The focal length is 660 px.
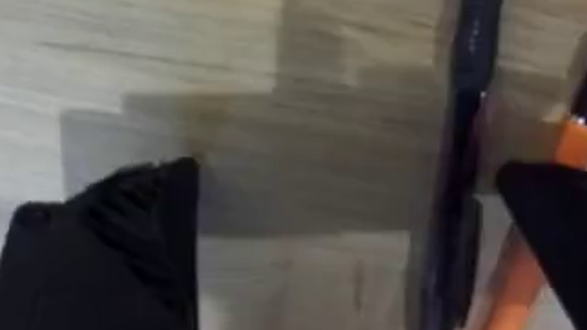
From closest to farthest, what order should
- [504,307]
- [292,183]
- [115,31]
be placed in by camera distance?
[115,31], [292,183], [504,307]

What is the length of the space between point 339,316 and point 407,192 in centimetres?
5.0

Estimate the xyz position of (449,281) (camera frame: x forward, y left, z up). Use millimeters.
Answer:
(225, -49, -37)

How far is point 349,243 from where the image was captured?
0.22 meters

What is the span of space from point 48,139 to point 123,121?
24mm

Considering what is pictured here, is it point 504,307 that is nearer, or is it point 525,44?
point 525,44

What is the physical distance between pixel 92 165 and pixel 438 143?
107mm

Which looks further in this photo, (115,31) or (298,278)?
(298,278)

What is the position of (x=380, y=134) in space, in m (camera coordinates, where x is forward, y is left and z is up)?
(0.209, -0.026, 0.010)

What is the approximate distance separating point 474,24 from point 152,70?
0.301ft

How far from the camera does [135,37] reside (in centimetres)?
18.6

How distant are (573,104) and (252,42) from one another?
9.8cm

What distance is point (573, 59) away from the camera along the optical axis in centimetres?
20.8

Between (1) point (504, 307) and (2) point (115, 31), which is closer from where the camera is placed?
(2) point (115, 31)

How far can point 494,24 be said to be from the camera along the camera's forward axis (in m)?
0.19

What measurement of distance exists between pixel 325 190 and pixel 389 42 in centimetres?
5.0

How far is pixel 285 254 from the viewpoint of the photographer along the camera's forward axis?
222 millimetres

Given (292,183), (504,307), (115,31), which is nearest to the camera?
(115,31)

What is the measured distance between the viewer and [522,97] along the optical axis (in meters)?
0.21

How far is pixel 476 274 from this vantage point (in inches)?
9.25

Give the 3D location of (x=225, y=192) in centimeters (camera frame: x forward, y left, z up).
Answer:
(20.9, 2.2, -0.9)

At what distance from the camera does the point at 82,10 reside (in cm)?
18.0

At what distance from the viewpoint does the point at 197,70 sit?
192 mm
